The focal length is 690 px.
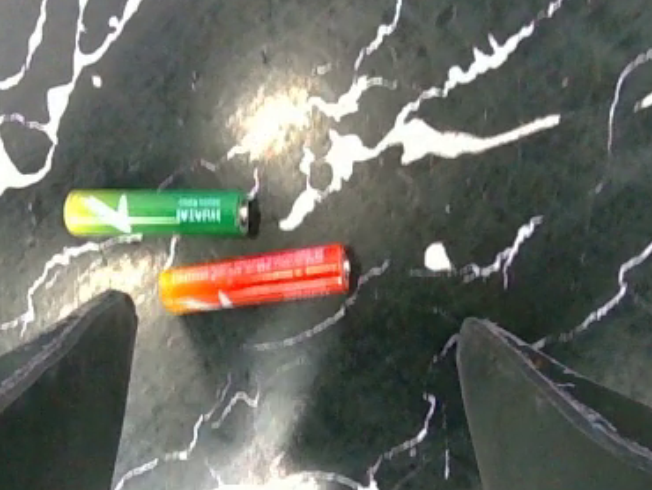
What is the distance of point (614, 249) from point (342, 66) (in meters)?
0.071

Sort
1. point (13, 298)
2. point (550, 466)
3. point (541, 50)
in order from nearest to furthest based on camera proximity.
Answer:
1. point (550, 466)
2. point (541, 50)
3. point (13, 298)

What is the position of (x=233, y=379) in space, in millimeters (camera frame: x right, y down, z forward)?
(-22, 32, 164)

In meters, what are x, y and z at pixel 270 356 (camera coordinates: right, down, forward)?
(-0.013, 0.026, 0.162)

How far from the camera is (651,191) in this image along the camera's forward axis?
0.147 m

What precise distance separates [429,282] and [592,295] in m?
0.035

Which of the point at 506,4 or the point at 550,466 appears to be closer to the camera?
the point at 550,466

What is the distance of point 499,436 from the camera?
12.1cm

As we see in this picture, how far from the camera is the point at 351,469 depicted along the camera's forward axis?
160 mm

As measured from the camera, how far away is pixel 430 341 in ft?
0.511

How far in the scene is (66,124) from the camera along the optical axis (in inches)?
6.64

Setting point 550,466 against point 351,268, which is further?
point 351,268

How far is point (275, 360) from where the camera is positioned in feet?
0.532

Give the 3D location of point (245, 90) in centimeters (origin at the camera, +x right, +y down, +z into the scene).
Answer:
(-1.9, -3.6, 16.1)

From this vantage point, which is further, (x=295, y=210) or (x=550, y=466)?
(x=295, y=210)

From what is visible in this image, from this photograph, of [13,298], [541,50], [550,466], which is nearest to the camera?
[550,466]

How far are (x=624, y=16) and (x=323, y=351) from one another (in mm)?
97

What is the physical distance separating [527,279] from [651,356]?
0.099ft

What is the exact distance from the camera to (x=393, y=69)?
15.5cm

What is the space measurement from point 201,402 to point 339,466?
1.42 inches

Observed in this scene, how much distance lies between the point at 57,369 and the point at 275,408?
65 millimetres

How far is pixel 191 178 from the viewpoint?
0.164 metres

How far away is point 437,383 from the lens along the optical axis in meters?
0.156
